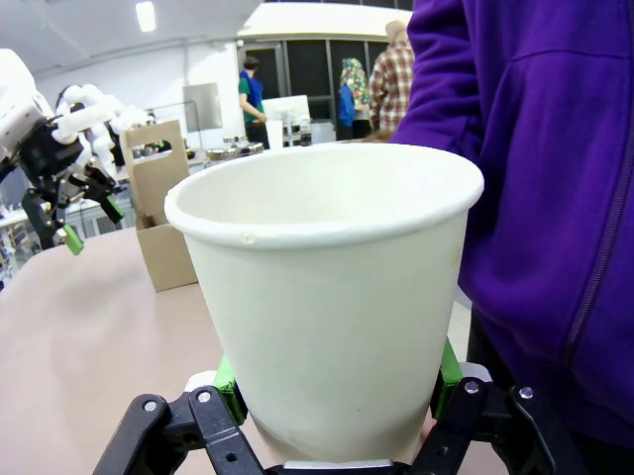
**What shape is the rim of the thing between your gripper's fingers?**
Round, like a ring

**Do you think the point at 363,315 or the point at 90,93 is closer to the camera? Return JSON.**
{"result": "point at 363,315"}

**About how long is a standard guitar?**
A standard full-size guitar is about one metre long.

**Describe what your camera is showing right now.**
My gripper is holding a white cup above a table, with a person in purple close by on the right, a cardboard carrier and another robot arm on the left, and more people in the room behind.

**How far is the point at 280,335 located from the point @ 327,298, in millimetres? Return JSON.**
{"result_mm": 15}

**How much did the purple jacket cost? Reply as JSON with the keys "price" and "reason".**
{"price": null, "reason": "The price of the jacket can't be told from the photo."}

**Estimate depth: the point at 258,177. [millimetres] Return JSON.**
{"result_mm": 129}

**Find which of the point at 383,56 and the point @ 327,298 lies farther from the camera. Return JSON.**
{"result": "point at 383,56"}

